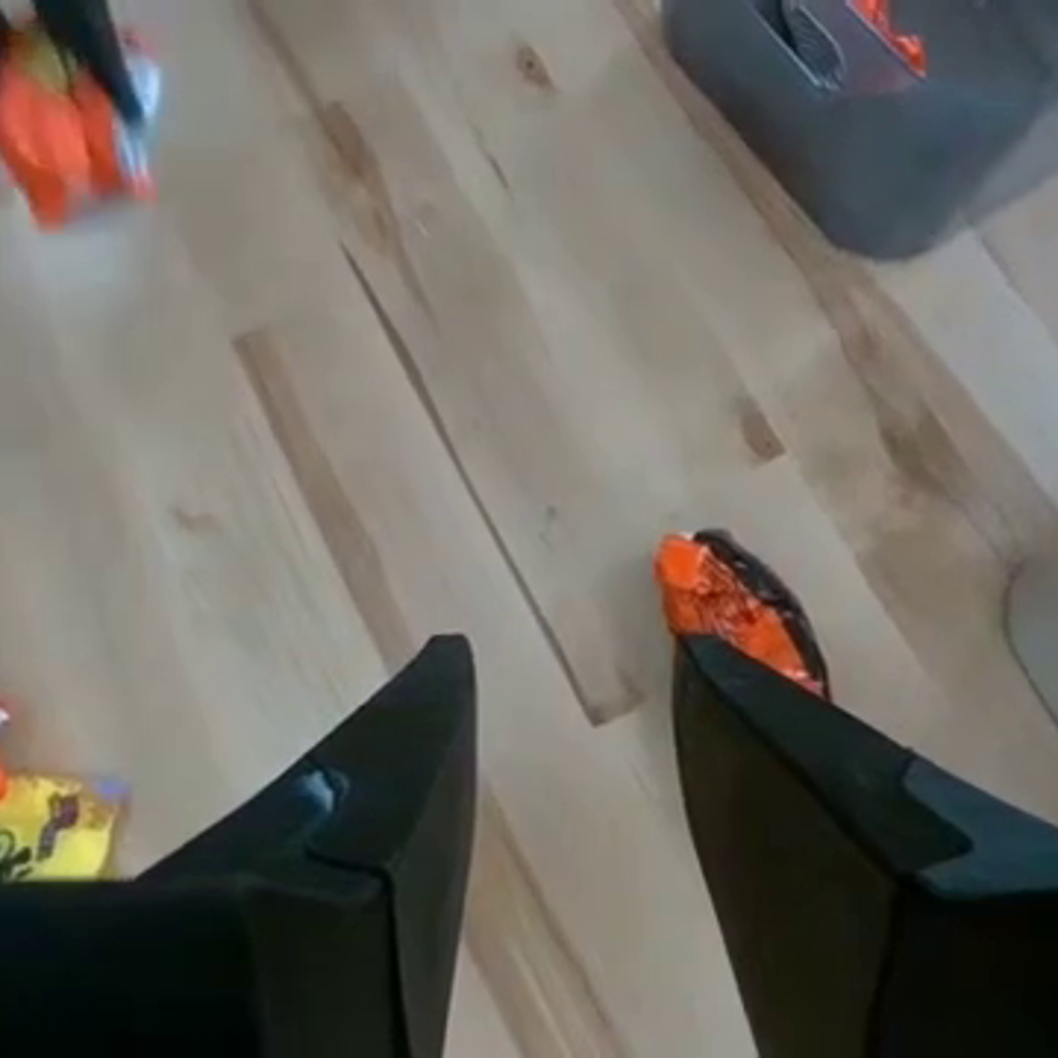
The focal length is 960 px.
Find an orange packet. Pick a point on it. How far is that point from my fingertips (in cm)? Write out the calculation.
Where the fingertips would meet: pixel (599, 685), depth ≈ 10.9 cm
Orange packet: pixel (745, 612), depth ≈ 25.1 cm
Forward = object depth - fingertip depth = 25.1 - 10.9 = 14.2 cm
Right of the fingertips ≈ 5.2 cm
Down from the fingertips ≈ 0.5 cm
Total distance = sqrt(forward^2 + right^2 + down^2) = sqrt(14.2^2 + 5.2^2 + 0.5^2) = 15.1 cm
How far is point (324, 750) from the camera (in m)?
0.075
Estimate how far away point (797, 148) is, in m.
0.280
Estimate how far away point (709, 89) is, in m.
0.304
